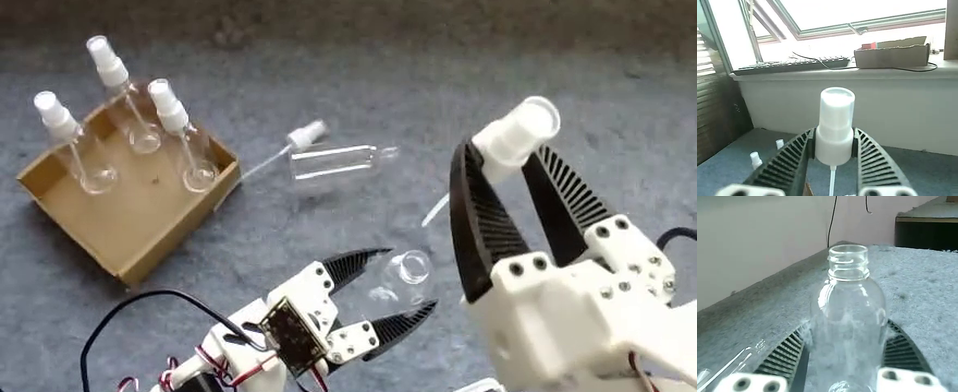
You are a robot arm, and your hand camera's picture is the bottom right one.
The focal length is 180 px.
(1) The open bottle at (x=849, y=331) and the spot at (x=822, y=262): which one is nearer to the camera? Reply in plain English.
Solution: The open bottle at (x=849, y=331) sits closer.
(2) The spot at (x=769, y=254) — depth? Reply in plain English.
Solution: Maybe 53.0cm.
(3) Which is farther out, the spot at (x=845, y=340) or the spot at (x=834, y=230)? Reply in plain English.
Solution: The spot at (x=834, y=230).
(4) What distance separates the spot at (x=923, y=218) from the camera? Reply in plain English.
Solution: It's about 98.6cm away.
